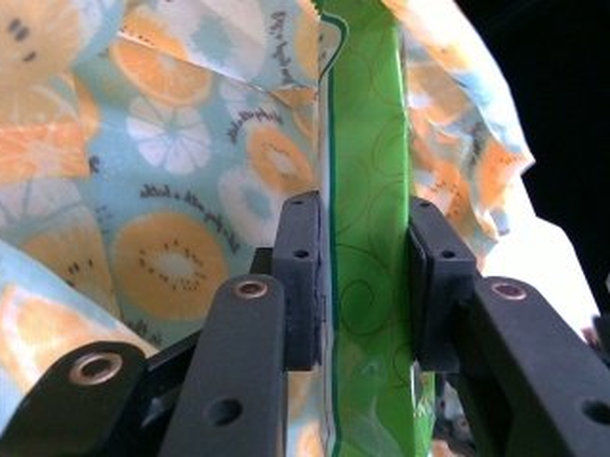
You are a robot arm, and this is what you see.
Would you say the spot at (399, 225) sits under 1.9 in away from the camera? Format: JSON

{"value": false}

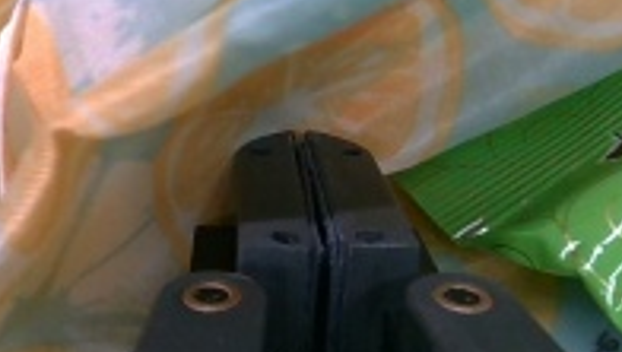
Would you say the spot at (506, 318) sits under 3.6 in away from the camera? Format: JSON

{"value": true}

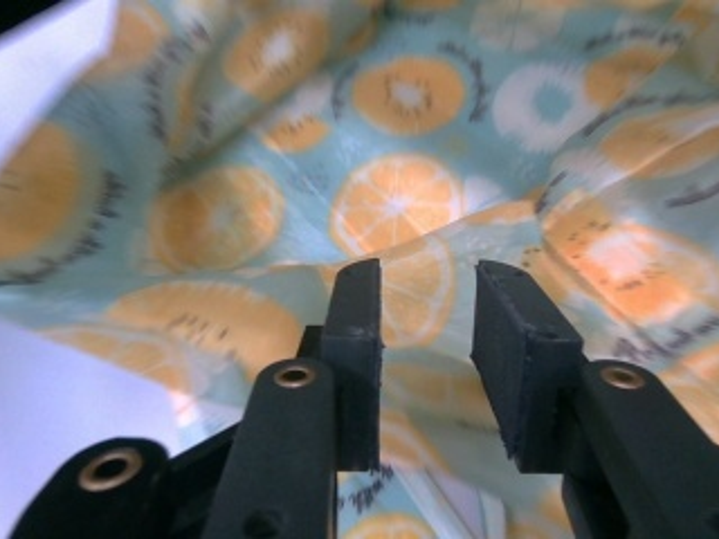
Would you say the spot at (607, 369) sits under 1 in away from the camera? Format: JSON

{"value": false}

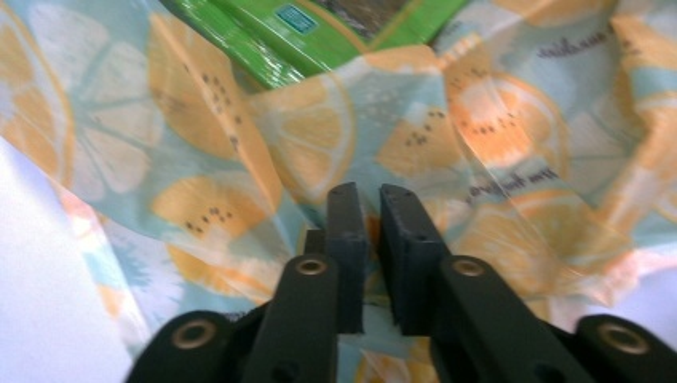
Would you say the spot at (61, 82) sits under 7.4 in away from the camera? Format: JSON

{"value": true}

